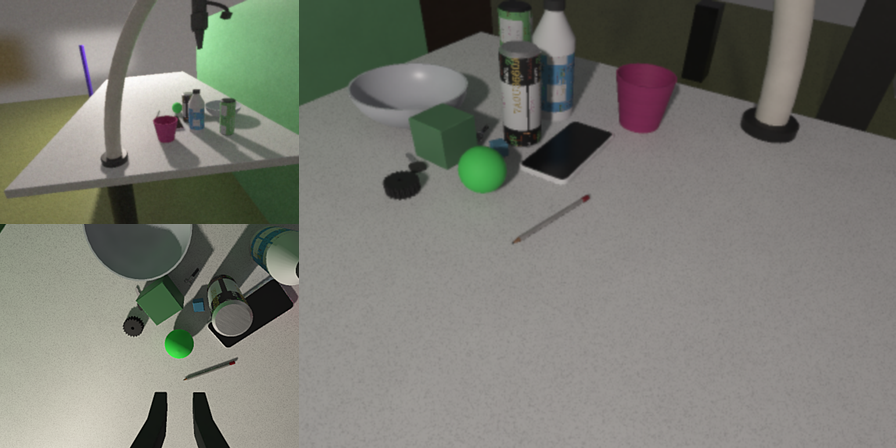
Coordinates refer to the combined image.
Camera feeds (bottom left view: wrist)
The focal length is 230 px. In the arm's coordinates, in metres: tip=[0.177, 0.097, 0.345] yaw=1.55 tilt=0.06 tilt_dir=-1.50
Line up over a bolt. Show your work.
Bolt: pixel (191, 277)
Spot straight below the gripper: (189, 270)
Gap right in the image ≈ 0.003 m
Gap up in the image ≈ -0.009 m
Image right, in the arm's axes = (cos(yaw), sin(yaw)) = (cos(1.55), sin(1.55)) = (0.021, 1.000)
Image up, in the arm's axes = (-sin(yaw), cos(yaw)) = (-1.000, 0.021)
Move = gap right × image right + gap up × image up = 0.003 × (0.021, 1.000) + (-0.009) × (-1.000, 0.021) = (0.009, 0.003) m
Goal = tip + move = (0.177, 0.097) + (0.009, 0.003) = (0.186, 0.100) m
Distance to move = √(0.009² + 0.003²) = 0.009 m
Lined up to begin with (within 0.02 m)? 0.009 < 0.02, so yes
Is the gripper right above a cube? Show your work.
Cube: pixel (161, 299)
Spot straight below the gripper: (189, 270)
Gap right in the image ≈ -0.045 m
Gap up in the image ≈ -0.035 m
Image right, in the arm's axes = (cos(yaw), sin(yaw)) = (cos(1.55), sin(1.55)) = (0.021, 1.000)
Image up, in the arm's axes = (-sin(yaw), cos(yaw)) = (-1.000, 0.021)
Move = gap right × image right + gap up × image up = -0.045 × (0.021, 1.000) + (-0.035) × (-1.000, 0.021) = (0.034, -0.046) m
Goal = tip + move = (0.177, 0.097) + (0.034, -0.046) = (0.211, 0.051) m
Distance to move = √(0.034² + (-0.046)²) = 0.057 m
Lined up (within 0.02 m)? 0.057 ≥ 0.02, so no
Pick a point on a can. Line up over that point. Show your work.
Can: pixel (228, 307)
Spot straight below the gripper: (189, 270)
Gap right in the image ≈ 0.051 m
Gap up in the image ≈ -0.013 m
Image right, in the arm's axes = (cos(yaw), sin(yaw)) = (cos(1.55), sin(1.55)) = (0.021, 1.000)
Image up, in the arm's axes = (-sin(yaw), cos(yaw)) = (-1.000, 0.021)
Move = gap right × image right + gap up × image up = 0.051 × (0.021, 1.000) + (-0.013) × (-1.000, 0.021) = (0.014, 0.051) m
Goal = tip + move = (0.177, 0.097) + (0.014, 0.051) = (0.191, 0.148) m
Distance to move = √(0.014² + 0.051²) = 0.053 m
Lined up to begin with (within 0.02 m)? 0.053 ≥ 0.02, so no
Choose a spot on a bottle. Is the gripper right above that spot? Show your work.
Bottle: pixel (290, 255)
Spot straight below the gripper: (189, 270)
Gap right in the image ≈ 0.111 m
Gap up in the image ≈ 0.051 m
Image right, in the arm's axes = (cos(yaw), sin(yaw)) = (cos(1.55), sin(1.55)) = (0.021, 1.000)
Image up, in the arm's axes = (-sin(yaw), cos(yaw)) = (-1.000, 0.021)
Move = gap right × image right + gap up × image up = 0.111 × (0.021, 1.000) + 0.051 × (-1.000, 0.021) = (-0.049, 0.112) m
Goal = tip + move = (0.177, 0.097) + (-0.049, 0.112) = (0.128, 0.209) m
Distance to move = √((-0.049)² + 0.112²) = 0.122 m
Lined up (within 0.02 m)? 0.122 ≥ 0.02, so no
